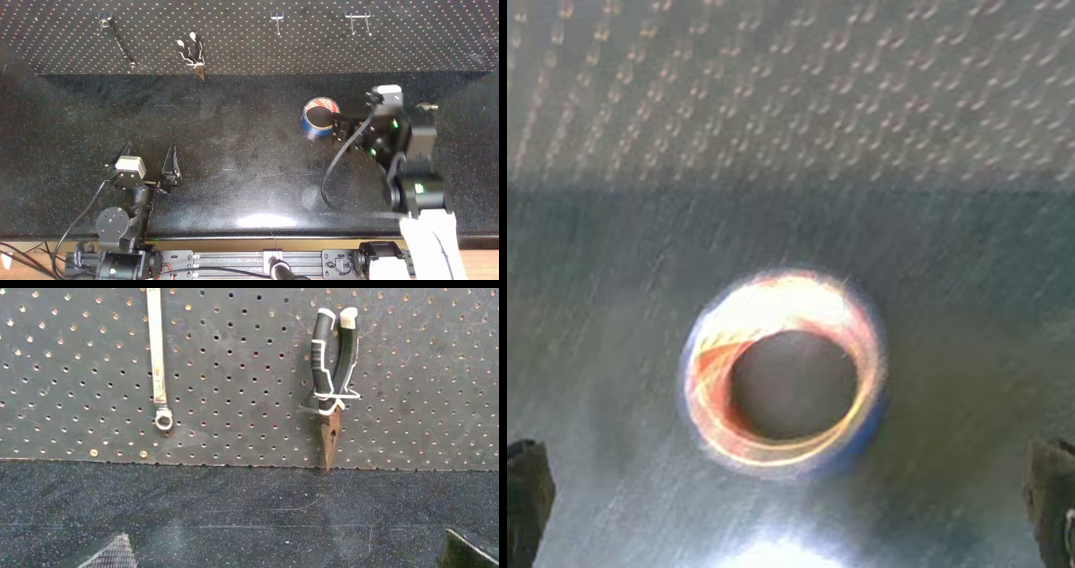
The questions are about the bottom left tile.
Q: What up/down adjustment of the end effector, in its own frame, centers it on the wrench seen at <154, 334>?
A: up by 2.4 cm
Q: fingertips to the wrench seen at <154, 334>, forward component along the gripper's pointing direction only?
A: 22.7 cm
Q: Where's the wrench seen at <154, 334> relative to the claw, left or right?
A: left
